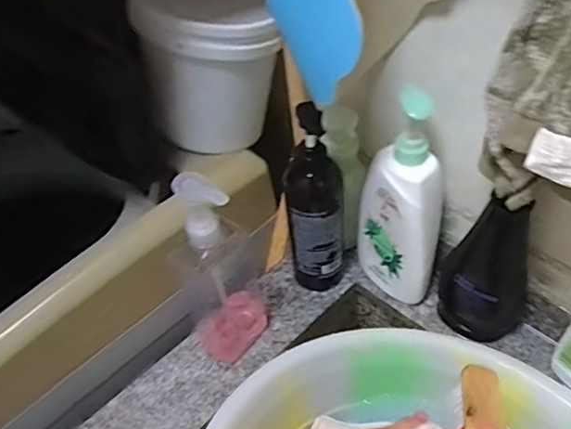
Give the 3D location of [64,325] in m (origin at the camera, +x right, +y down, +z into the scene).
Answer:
(-0.218, 0.115, 0.553)

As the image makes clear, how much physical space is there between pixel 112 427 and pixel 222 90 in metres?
0.392

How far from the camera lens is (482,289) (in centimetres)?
57.2

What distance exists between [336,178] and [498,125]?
0.219m

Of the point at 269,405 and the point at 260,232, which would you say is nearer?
the point at 269,405

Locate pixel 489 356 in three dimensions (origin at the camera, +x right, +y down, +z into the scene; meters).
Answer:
(0.245, 0.168, 0.587)

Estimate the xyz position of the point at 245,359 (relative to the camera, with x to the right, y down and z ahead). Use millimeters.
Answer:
(-47, 177, 631)

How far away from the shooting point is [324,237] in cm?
62.7

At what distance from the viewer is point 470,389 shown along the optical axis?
16.90 inches

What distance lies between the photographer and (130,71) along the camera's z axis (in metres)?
1.071

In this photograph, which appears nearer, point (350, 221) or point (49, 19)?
point (350, 221)

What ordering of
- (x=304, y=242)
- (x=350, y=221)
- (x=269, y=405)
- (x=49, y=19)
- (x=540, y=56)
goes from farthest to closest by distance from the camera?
(x=49, y=19) → (x=350, y=221) → (x=304, y=242) → (x=269, y=405) → (x=540, y=56)

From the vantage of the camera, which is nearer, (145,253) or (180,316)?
(145,253)

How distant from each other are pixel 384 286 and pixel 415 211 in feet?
0.515

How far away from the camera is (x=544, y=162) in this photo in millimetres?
358

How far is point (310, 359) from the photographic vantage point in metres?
0.580

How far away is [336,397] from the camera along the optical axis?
611 mm

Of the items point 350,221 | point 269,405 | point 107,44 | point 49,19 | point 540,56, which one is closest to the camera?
point 540,56

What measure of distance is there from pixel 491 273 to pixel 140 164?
44.2 centimetres

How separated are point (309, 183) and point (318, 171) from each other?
1.7cm

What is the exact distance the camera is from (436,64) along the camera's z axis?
541mm

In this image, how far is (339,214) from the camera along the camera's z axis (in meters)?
0.615

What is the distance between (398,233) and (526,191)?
187 mm
